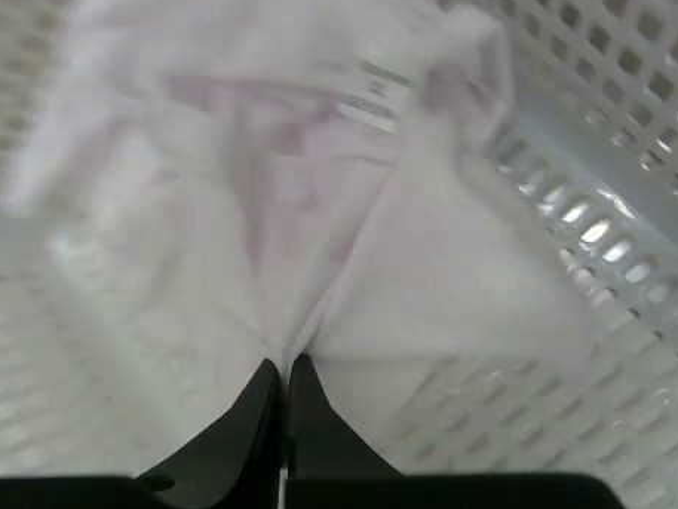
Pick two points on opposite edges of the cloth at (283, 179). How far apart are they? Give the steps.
Actual size ≈ 16.3 cm
Opposite edges: (97, 236), (505, 113)
Size in pixels = √((505 − 97)² + (236 − 113)²) = 426 px
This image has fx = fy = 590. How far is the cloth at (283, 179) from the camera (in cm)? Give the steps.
Distance from the camera = focal length × actual size ÷ size in pixels = 590 × 16.3 ÷ 426 = 22.6 cm
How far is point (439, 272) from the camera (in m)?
0.184
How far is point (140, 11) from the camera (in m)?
0.213
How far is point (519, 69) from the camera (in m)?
0.192
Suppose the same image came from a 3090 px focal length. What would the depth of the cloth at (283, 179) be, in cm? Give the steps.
Distance from the camera = focal length × actual size ÷ size in pixels = 3090 × 16.3 ÷ 426 = 118.2 cm
